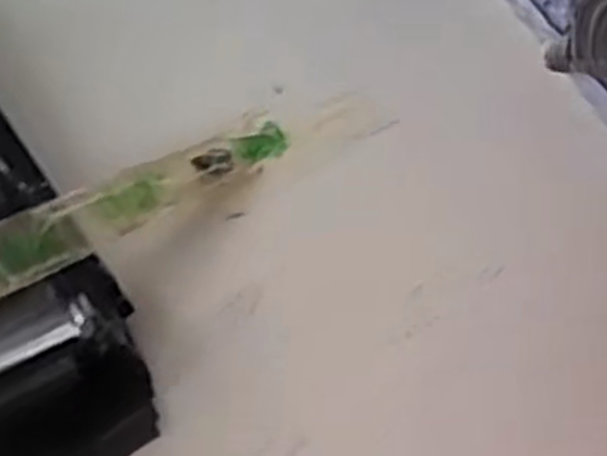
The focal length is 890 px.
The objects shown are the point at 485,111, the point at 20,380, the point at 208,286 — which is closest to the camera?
the point at 20,380

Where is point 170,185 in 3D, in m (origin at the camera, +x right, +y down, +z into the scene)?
(-0.095, -0.032, 0.661)

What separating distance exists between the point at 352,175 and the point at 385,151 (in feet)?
0.113

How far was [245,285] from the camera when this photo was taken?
0.635 m

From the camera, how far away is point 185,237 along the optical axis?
0.645 metres

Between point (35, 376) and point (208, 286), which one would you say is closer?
point (35, 376)

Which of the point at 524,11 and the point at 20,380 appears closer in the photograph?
the point at 20,380

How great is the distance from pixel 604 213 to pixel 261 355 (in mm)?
273

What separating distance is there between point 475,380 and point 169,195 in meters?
0.253

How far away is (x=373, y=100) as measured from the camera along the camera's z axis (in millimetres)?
705

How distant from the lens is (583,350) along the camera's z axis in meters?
0.604

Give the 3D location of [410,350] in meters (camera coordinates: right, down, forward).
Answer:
(0.074, 0.084, 0.613)

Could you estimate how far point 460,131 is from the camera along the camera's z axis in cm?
68.6

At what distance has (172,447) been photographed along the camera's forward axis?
1.926ft

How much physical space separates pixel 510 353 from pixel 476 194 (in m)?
0.127

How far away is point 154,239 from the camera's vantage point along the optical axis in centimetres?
63.9

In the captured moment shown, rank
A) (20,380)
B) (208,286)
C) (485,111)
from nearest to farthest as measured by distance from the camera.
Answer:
(20,380), (208,286), (485,111)

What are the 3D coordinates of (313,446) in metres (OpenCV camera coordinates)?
(0.008, 0.140, 0.589)

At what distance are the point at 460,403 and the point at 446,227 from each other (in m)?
0.130

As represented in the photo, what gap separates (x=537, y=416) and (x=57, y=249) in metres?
0.339

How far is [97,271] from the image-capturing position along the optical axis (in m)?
0.630

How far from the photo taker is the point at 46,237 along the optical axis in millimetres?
625

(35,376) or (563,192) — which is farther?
(563,192)
